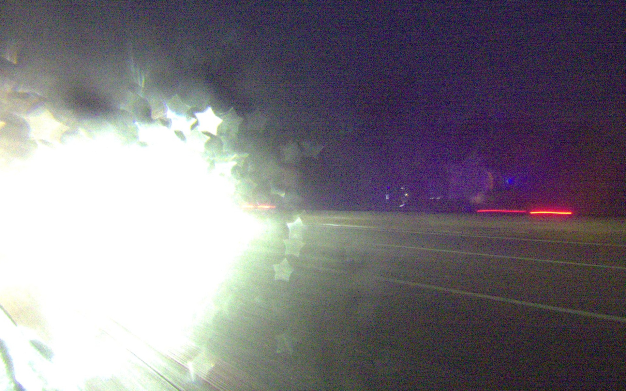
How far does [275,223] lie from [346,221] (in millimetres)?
4822

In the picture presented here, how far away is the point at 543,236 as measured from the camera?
11.1 metres

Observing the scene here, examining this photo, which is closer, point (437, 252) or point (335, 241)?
point (437, 252)

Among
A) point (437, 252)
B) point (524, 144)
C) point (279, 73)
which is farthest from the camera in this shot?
point (524, 144)

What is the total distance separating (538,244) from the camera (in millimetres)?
9588

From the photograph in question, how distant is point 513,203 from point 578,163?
34419mm

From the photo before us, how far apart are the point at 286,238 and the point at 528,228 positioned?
8.65 meters

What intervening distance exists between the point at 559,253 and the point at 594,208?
654 centimetres

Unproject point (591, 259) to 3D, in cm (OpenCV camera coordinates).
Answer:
(630, 140, 723)

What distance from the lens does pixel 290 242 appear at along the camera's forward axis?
11081 mm

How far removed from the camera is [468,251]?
8.48 m

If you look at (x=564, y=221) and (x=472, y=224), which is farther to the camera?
(x=472, y=224)

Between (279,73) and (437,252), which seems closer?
(279,73)

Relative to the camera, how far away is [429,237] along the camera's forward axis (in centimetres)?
1118

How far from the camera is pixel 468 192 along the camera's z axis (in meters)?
38.9

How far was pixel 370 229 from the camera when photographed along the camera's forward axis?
15.0 meters

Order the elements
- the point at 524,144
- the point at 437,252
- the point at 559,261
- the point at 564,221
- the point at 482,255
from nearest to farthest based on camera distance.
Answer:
the point at 559,261, the point at 482,255, the point at 437,252, the point at 564,221, the point at 524,144

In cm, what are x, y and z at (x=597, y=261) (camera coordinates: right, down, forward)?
(627, 141, 705)

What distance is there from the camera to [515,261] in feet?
24.0

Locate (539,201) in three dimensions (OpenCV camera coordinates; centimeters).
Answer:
(1368, 41, 1921)

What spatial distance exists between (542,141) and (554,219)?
4884 centimetres

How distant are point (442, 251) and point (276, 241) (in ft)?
17.7

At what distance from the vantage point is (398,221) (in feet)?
48.8
